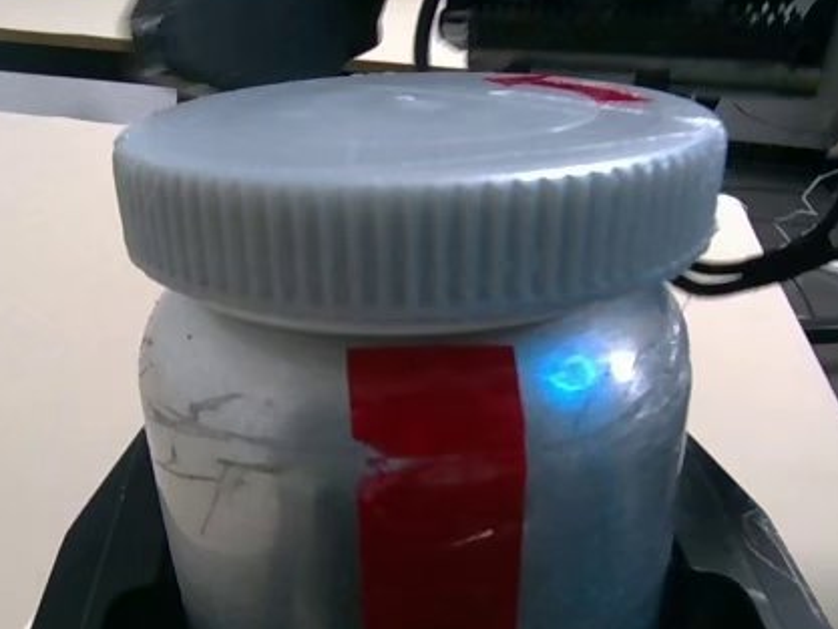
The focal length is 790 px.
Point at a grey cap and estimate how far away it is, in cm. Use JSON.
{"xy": [419, 185], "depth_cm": 6.0}
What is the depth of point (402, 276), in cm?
6.2
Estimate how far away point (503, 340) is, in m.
0.068
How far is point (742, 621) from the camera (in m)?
0.078
